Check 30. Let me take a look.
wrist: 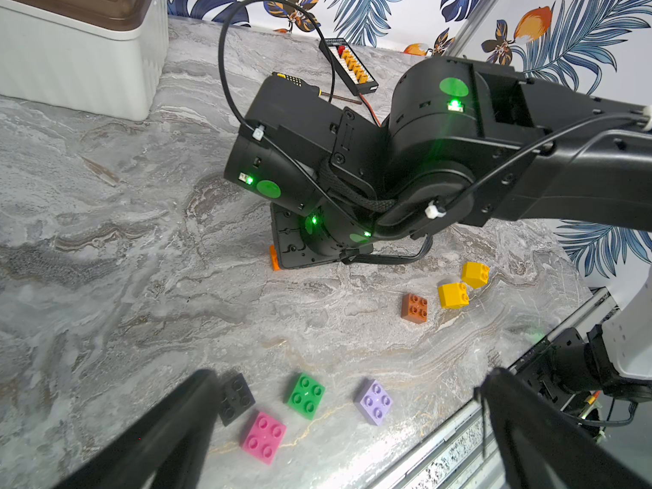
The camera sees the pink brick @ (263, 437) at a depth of 28.0 centimetres.
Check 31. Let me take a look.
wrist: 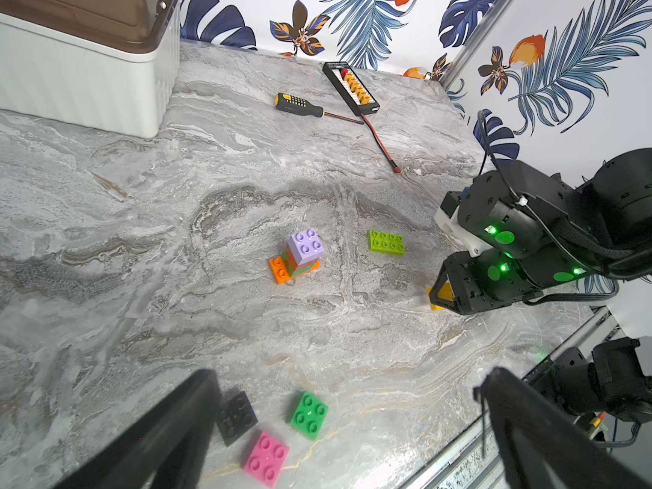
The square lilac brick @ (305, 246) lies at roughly 34.8 centimetres from the camera.
